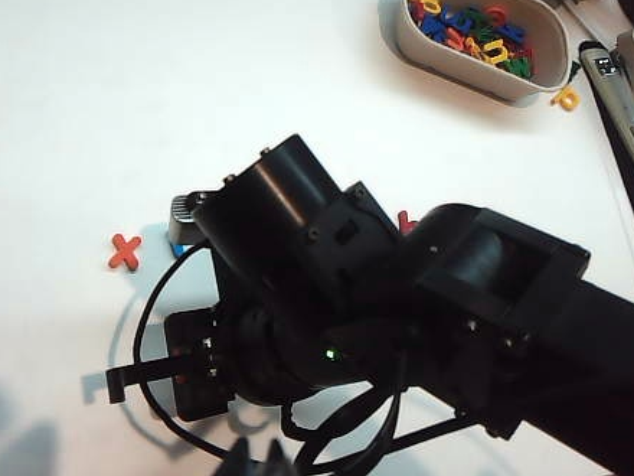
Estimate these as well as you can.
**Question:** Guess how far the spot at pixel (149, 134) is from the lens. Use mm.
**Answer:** 506 mm

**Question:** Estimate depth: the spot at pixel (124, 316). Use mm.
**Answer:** 454 mm

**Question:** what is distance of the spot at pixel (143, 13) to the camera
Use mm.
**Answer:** 539 mm

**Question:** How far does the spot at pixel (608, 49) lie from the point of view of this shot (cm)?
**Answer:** 74.9 cm

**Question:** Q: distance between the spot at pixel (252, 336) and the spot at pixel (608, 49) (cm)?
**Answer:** 61.7 cm

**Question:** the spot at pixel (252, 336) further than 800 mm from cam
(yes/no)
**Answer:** No

